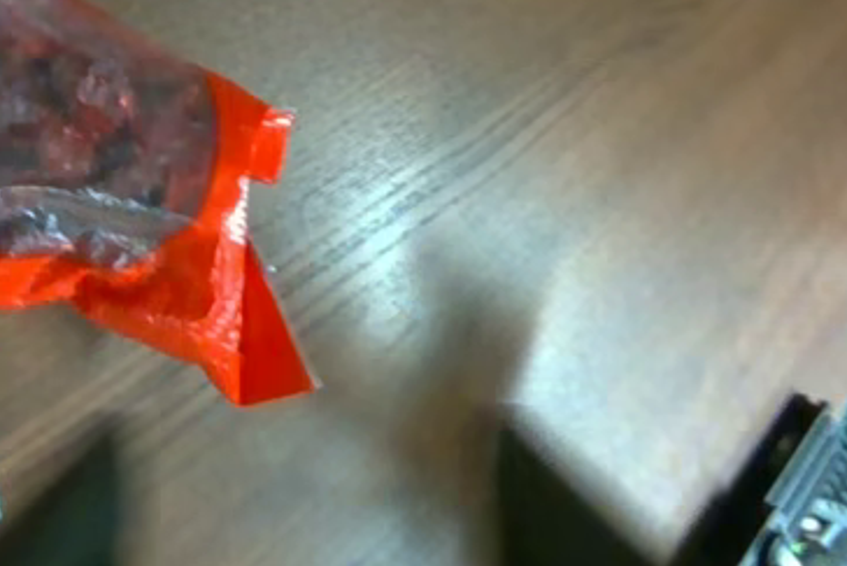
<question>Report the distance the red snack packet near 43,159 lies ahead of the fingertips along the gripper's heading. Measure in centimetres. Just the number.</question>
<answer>10.9</answer>
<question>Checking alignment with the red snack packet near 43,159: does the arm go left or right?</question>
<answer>left</answer>
